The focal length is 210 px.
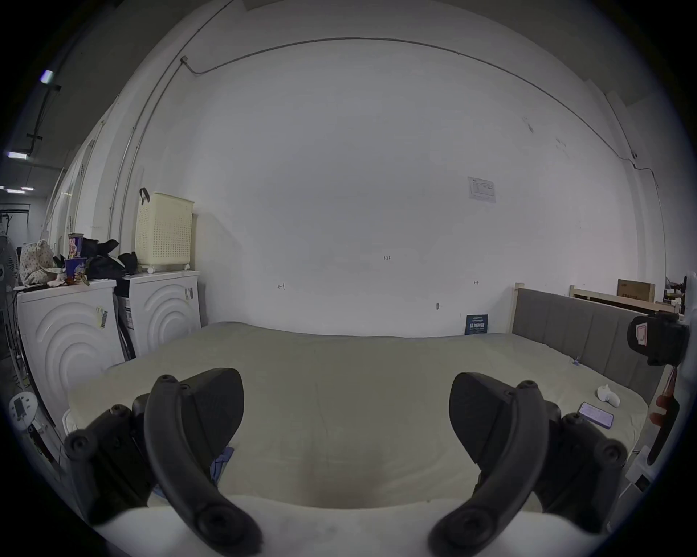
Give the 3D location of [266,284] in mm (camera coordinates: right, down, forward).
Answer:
(-528, 35, 1250)

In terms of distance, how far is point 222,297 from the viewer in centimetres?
127.8

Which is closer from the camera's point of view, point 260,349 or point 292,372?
point 292,372

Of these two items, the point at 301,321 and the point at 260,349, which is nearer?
the point at 260,349

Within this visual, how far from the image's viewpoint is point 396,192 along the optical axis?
45.84 inches

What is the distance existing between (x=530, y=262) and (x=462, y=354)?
0.956 meters

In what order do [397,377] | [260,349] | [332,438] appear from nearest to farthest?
[332,438]
[397,377]
[260,349]

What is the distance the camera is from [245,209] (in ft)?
4.018

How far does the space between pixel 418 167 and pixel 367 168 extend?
32.7 centimetres

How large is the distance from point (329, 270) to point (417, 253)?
540 mm

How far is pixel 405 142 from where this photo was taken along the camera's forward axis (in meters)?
1.130

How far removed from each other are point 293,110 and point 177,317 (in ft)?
5.310

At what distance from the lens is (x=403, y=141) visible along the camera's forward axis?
1.131m

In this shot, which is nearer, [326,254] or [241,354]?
[241,354]

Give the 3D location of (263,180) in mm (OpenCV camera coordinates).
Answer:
(-574, -668, 1204)

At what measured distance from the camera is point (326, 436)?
403mm

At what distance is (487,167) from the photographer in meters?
1.101

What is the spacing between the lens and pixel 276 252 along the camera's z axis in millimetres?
1233

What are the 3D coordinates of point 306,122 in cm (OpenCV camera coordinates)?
(-29.5, -110.6, 115.6)

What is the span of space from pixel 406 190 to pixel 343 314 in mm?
854

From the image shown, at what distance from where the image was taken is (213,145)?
1193mm

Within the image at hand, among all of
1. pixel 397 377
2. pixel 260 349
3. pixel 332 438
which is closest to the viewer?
pixel 332 438

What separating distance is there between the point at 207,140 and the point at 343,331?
1.876 metres
